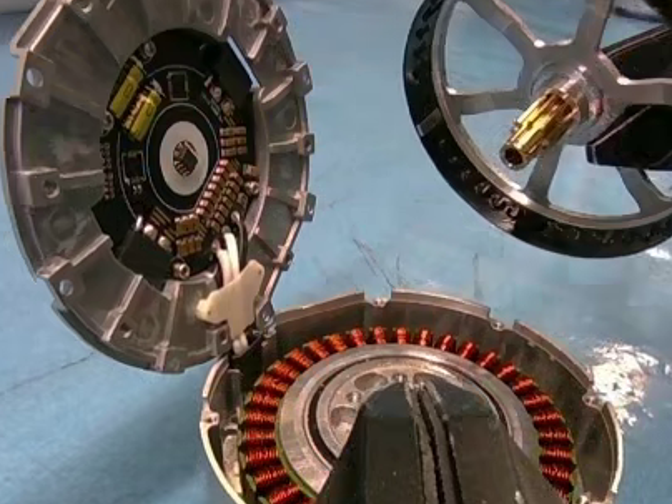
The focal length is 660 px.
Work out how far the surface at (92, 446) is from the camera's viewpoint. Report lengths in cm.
17.0
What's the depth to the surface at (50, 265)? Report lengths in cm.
11.1
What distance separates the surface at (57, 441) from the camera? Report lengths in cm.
17.0
